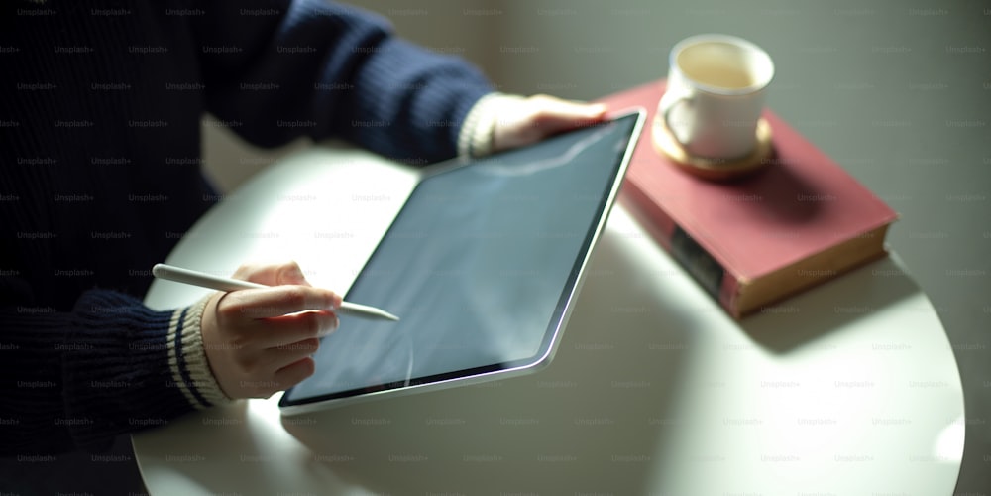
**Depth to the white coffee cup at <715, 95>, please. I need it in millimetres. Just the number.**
763

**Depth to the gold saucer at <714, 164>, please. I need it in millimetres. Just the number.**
792

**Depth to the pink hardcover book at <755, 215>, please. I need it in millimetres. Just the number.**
763

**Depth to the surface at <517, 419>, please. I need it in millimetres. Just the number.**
693

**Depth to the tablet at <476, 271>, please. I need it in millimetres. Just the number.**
720

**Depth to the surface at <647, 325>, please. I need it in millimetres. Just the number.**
742

